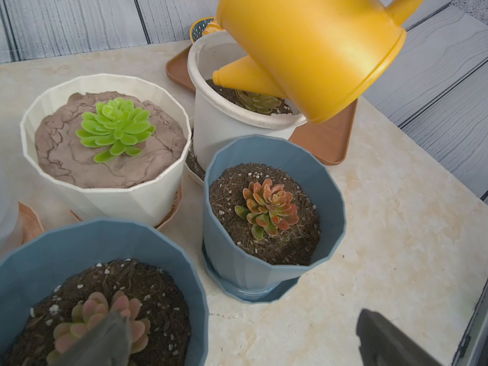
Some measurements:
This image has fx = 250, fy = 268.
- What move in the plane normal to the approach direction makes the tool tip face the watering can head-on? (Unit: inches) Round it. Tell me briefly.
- 2 in right and 4 in up, then it's aligned.
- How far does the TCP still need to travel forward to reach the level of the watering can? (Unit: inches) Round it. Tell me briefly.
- About 5 in, forward only.
